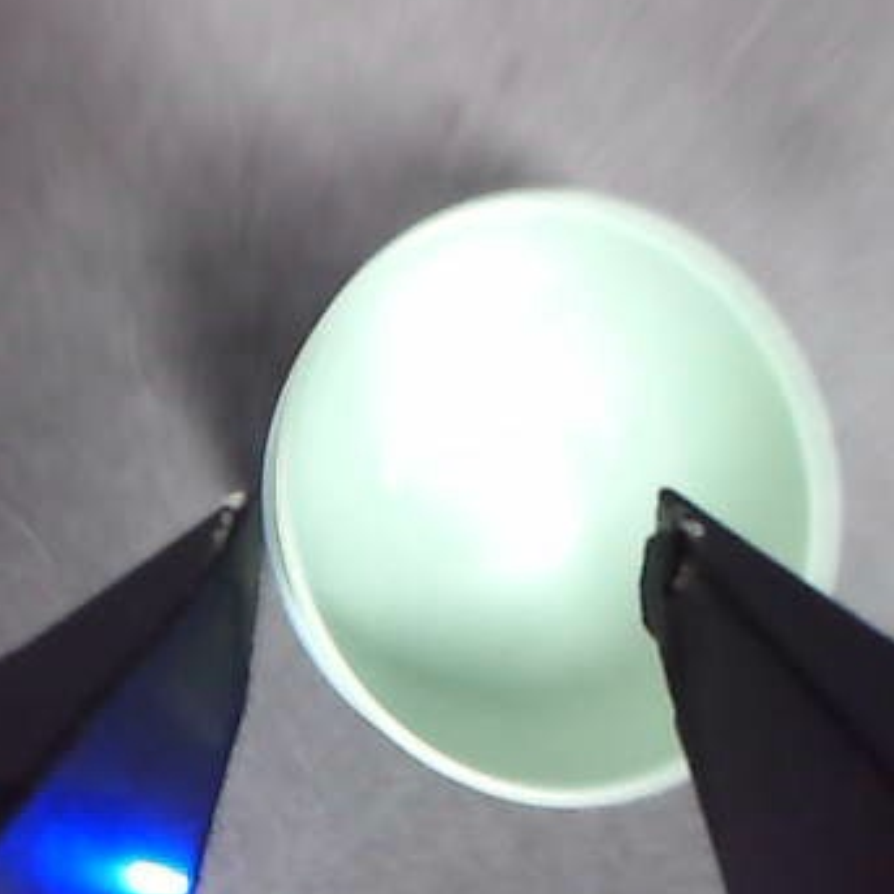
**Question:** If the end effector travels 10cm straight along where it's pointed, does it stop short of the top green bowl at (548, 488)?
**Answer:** yes

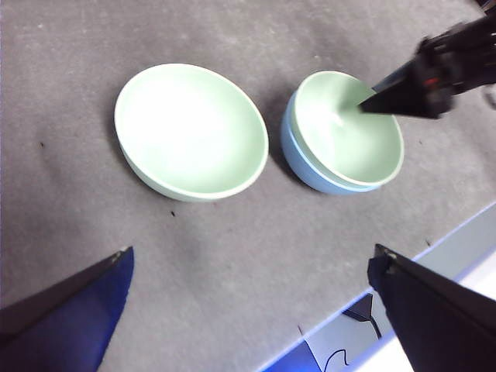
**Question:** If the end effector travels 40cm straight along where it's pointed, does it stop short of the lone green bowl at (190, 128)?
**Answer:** no

